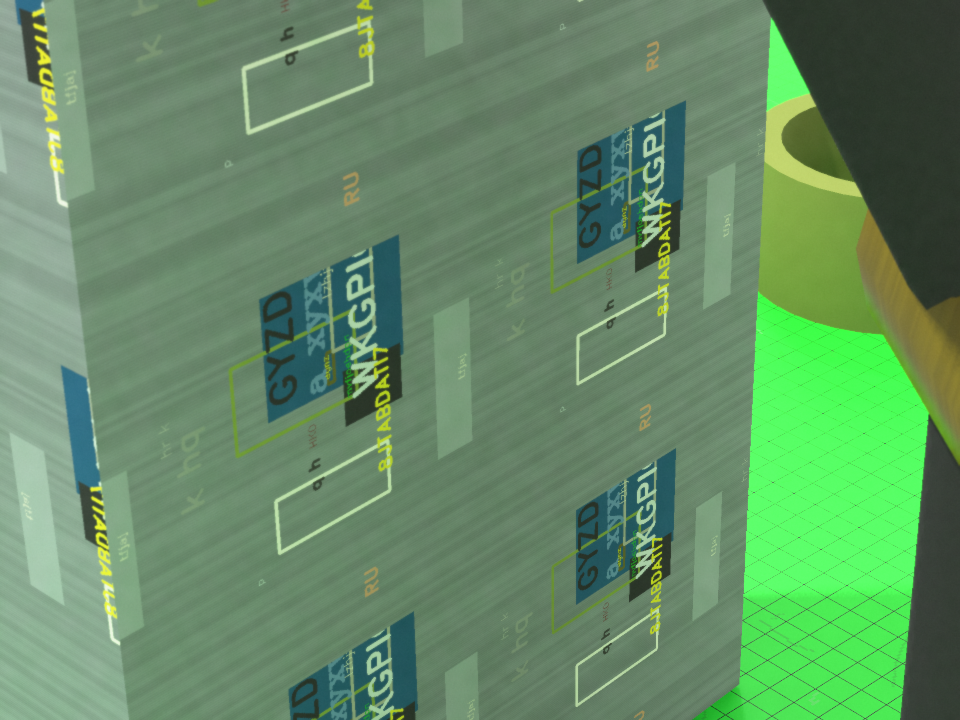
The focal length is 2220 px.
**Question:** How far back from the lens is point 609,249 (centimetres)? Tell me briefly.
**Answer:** Around 45.9 centimetres.

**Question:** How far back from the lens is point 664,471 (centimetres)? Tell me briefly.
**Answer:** Around 50.2 centimetres.

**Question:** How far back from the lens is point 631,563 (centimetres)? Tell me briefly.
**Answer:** Around 50.4 centimetres.

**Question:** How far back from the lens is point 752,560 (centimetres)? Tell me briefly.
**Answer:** Around 61.0 centimetres.

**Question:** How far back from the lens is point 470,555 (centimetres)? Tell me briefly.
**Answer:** Around 45.7 centimetres.

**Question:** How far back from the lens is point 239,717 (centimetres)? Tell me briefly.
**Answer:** Around 41.9 centimetres.

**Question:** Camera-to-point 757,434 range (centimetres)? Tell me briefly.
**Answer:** Somewhere near 66.9 centimetres.

